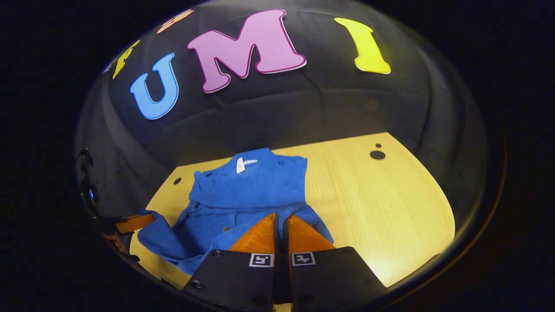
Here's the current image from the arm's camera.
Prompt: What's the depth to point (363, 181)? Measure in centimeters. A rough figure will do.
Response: 31

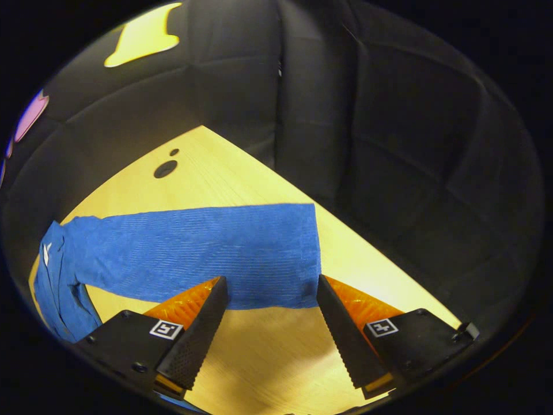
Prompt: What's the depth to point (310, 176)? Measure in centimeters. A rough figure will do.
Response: 64

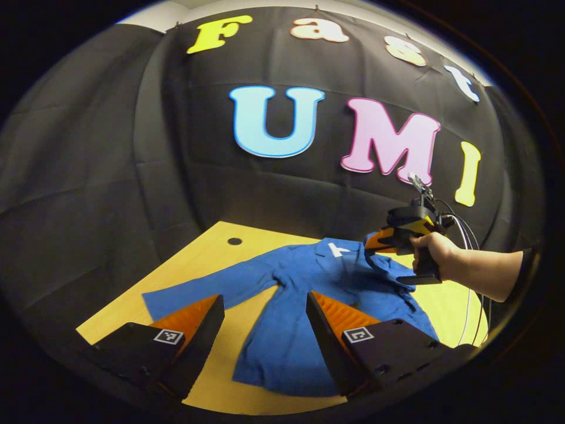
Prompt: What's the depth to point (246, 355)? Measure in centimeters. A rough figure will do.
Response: 24

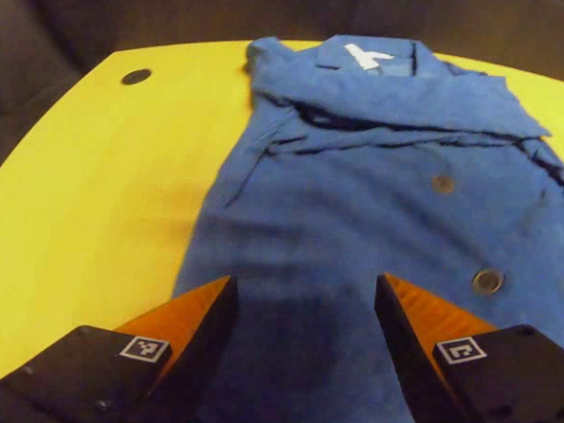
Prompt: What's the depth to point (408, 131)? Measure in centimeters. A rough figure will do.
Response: 26

